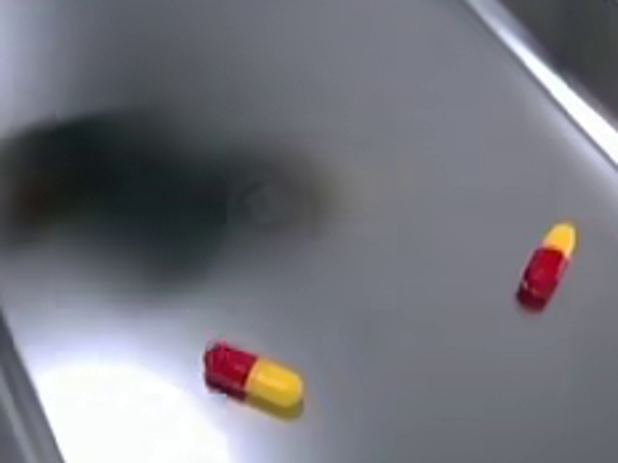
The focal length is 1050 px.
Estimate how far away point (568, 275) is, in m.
0.238
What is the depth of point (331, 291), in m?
0.233
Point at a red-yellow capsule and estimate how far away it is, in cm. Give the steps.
Location: (241, 373)
Edge pixels: (203, 360), (303, 398)
Size in the image = √((303 − 203)² + (398 − 360)²) = 107 px
Physical size ≈ 2.2 cm
Depth = focal length × physical size ÷ size in the image = 1050 × 2.2 ÷ 107 = 21.6 cm
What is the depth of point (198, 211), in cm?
24.4
